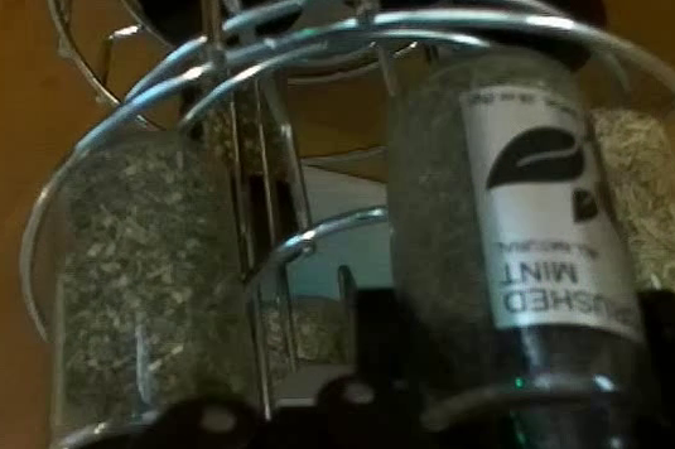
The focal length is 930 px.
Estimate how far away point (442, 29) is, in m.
0.19
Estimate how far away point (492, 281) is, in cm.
14.8
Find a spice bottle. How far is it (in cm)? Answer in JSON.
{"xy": [514, 286], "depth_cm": 14.7}
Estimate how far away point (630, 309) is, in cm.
15.1
